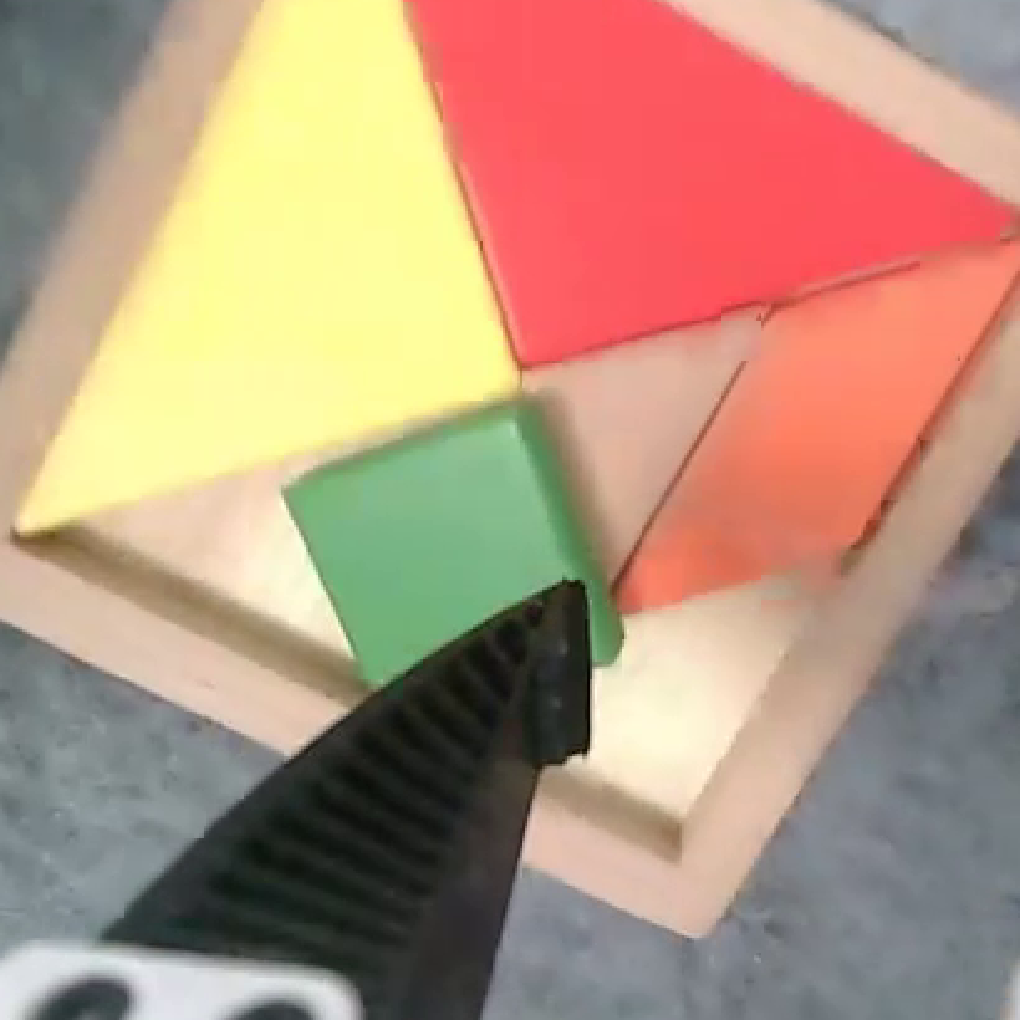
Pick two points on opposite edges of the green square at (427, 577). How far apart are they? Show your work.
Actual size ≈ 3.4 cm
Endpoints: (337, 611), (580, 521)
Apparent size = √((580 - 337)² + (611 - 521)²) = 259 px
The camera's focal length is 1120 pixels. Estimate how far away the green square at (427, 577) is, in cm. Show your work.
Distance from the camera = focal length × actual size / apparent size = 1120 × 3.4 / 259 = 14.7 cm
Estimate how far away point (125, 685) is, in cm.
15.7
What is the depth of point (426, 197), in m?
0.139
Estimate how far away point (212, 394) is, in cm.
14.2
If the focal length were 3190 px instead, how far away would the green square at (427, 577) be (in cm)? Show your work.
Distance from the camera = focal length × actual size / apparent size = 3190 × 3.4 / 259 = 41.9 cm
